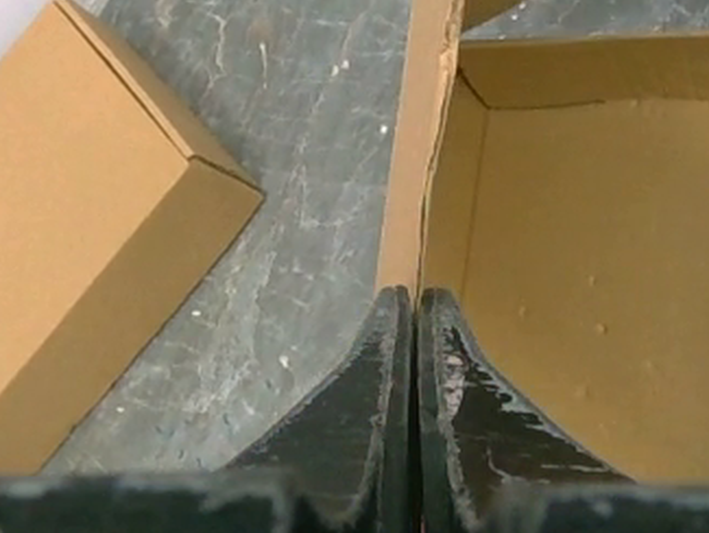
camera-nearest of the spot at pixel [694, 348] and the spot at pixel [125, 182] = the spot at pixel [694, 348]
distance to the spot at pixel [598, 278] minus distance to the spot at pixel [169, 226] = -7.9 centimetres
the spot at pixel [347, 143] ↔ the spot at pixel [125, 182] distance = 12.2 centimetres
